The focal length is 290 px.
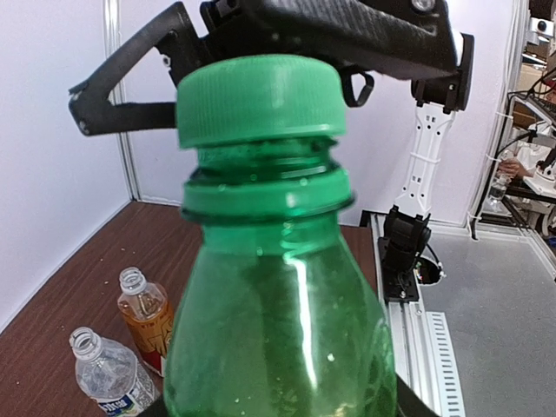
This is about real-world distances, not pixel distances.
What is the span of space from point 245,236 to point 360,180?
0.708m

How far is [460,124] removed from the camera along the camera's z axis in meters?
0.591

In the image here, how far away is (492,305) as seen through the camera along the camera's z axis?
1.562 ft

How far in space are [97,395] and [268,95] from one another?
309mm

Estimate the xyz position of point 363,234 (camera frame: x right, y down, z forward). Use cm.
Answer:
(19.0, 4.1, 69.4)

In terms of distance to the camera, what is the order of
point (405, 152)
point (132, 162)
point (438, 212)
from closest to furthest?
point (405, 152) < point (438, 212) < point (132, 162)

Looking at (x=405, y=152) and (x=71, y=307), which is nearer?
(x=71, y=307)

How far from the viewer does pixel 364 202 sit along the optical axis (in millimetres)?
758

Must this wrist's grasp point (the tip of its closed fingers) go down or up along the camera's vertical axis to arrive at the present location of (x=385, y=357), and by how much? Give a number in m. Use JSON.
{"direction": "up", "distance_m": 0.021}

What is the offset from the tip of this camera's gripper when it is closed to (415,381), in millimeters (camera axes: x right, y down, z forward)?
(194, 193, 268)

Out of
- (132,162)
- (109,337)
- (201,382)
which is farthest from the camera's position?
(132,162)

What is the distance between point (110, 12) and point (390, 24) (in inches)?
34.86

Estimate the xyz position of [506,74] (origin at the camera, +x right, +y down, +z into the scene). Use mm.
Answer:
(512, -332, 490)

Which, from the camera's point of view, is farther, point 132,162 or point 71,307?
point 132,162

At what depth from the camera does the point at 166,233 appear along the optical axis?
0.681 m

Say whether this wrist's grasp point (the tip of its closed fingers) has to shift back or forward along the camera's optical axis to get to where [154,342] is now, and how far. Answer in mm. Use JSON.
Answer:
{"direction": "forward", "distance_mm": 226}

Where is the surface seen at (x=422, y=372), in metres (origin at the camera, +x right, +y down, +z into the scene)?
(0.211, 0.238, 0.374)

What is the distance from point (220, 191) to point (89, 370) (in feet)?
0.884

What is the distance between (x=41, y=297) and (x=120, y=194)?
41.8cm

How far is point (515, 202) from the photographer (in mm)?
906

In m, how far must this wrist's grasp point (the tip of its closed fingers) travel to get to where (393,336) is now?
0.415

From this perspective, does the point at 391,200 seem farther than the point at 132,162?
No

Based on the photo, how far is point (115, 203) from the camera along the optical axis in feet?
2.565

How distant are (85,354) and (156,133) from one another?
679 millimetres

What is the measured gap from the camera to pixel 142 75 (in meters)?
0.670

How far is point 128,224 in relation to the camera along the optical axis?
0.708 m

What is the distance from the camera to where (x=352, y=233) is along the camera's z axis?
0.698 m
